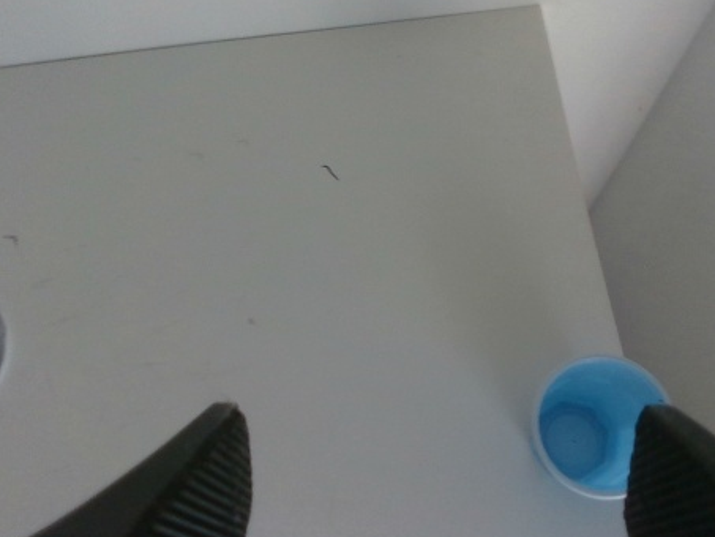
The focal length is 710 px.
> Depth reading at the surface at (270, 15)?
0.50 m
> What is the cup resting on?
A pale grey, flat surface
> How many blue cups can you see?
One
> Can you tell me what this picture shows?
A pale, lightly marked flat surface seen from above, with a blue cup near its right edge and two dark, ridged gripper fingers reaching in from the bottom.
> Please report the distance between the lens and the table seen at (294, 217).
0.48 m
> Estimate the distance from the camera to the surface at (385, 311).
0.46 m
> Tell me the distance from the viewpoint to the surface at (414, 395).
0.44 m
